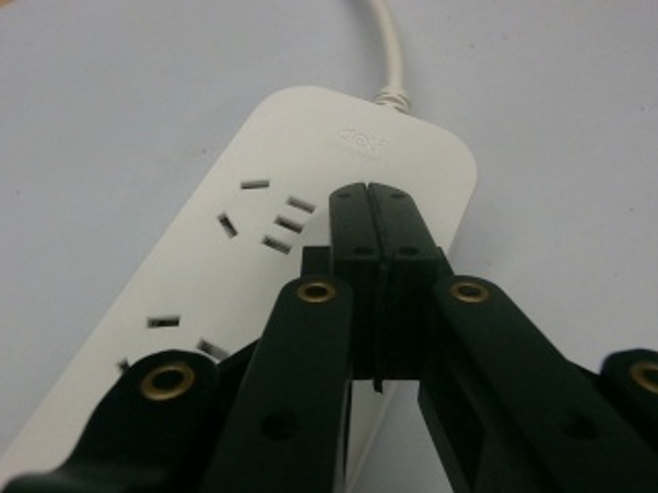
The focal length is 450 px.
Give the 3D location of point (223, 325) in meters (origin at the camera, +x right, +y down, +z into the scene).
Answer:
(-0.025, 0.019, 0.107)

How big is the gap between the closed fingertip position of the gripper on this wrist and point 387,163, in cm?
2.9

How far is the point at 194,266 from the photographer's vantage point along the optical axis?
0.377ft

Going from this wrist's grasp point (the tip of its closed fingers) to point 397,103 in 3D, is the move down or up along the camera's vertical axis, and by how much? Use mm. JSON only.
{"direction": "up", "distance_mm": 49}

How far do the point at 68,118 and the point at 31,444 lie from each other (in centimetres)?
13.6

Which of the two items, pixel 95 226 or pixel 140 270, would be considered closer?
pixel 140 270

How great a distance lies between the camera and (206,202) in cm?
12.4

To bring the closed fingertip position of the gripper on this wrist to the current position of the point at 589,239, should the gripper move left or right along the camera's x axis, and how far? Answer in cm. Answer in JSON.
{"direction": "right", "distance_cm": 7.3}

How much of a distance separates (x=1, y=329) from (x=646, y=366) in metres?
0.17

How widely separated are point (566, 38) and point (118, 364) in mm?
205

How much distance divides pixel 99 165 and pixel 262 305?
0.11 metres

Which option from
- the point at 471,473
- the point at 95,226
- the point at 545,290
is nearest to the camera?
the point at 471,473

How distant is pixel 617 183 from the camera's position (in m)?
0.15

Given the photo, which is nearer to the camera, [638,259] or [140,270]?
[140,270]

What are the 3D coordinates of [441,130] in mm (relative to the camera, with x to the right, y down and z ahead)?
(33, -34, 129)

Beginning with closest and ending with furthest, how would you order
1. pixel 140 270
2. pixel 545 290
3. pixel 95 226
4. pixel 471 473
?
1. pixel 471 473
2. pixel 140 270
3. pixel 545 290
4. pixel 95 226

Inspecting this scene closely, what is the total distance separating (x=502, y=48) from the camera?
7.27 inches

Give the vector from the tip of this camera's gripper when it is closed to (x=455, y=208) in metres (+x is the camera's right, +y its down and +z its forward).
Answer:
(0.022, -0.012, 0.006)

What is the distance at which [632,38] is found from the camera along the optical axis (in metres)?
0.18

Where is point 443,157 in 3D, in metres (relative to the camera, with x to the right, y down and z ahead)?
(0.032, -0.025, 0.125)

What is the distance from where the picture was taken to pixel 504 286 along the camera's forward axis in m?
0.14

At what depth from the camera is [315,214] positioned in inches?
4.70

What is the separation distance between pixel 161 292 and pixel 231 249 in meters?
0.02

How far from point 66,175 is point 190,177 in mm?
49

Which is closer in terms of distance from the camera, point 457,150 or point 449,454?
point 449,454

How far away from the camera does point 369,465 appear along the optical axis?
11.9cm

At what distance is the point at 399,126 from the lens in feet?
0.43
